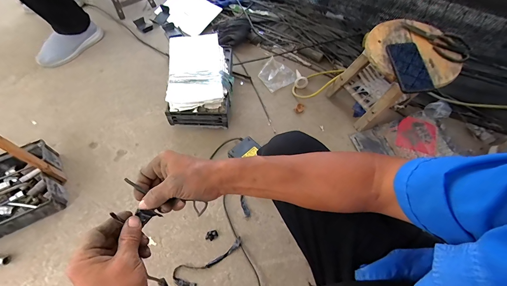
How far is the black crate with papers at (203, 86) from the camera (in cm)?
86.8
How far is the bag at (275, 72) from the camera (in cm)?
97.4
